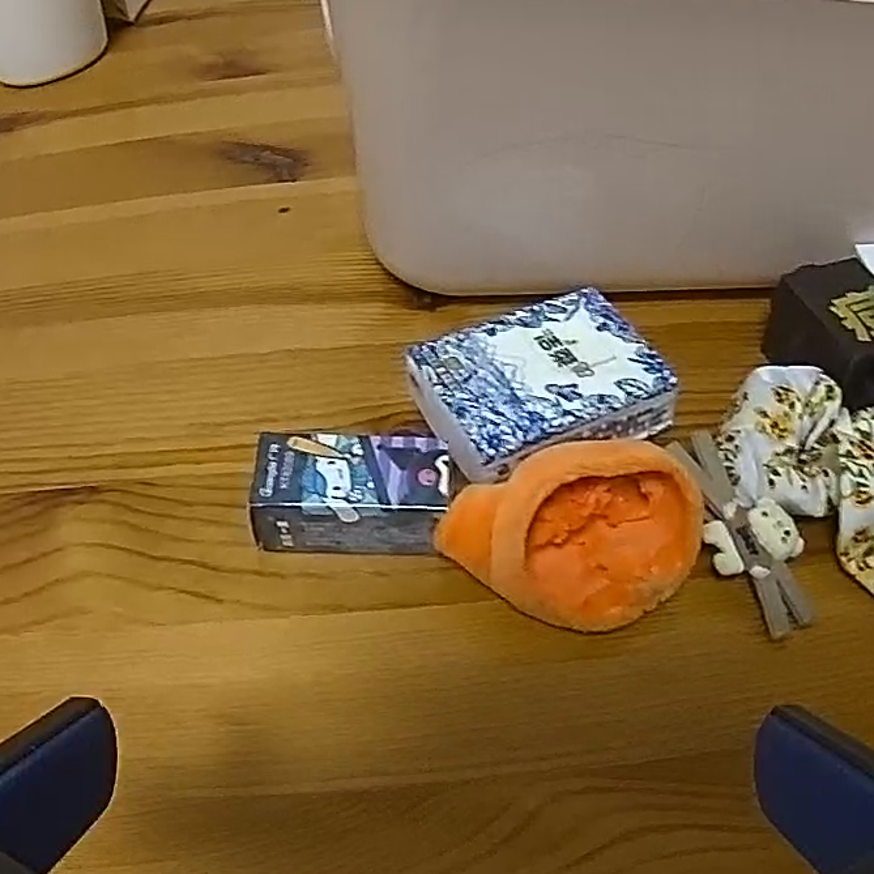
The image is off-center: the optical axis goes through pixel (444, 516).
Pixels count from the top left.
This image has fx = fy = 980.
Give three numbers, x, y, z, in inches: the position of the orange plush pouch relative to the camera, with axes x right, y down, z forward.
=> (1.4, 0.6, 9.3)
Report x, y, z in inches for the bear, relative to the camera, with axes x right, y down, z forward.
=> (3.1, 0.7, 9.2)
